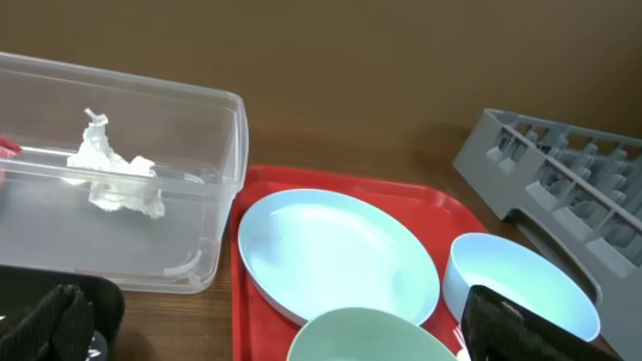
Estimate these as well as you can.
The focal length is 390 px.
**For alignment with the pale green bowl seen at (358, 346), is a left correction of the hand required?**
no

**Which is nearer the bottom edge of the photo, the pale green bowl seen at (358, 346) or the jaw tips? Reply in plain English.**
The pale green bowl seen at (358, 346) is closer to the bottom edge than the jaw tips.

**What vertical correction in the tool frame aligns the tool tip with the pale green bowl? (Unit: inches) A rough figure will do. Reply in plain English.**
Just 6 inches down.

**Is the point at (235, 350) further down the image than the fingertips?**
Yes.

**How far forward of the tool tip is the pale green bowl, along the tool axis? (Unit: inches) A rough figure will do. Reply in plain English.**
About 5 inches, forward only.

